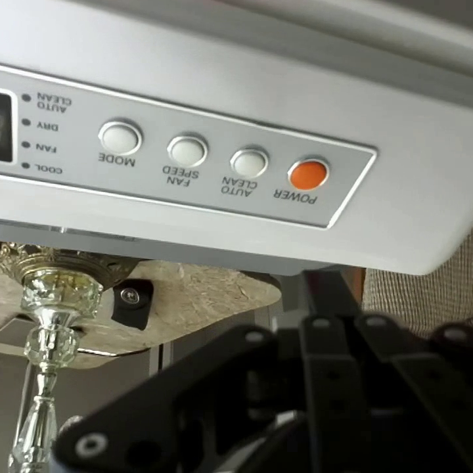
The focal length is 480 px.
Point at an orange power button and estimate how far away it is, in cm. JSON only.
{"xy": [309, 171], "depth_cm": 20.0}
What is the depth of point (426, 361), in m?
0.10
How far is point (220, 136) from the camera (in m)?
0.18
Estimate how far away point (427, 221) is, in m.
0.23
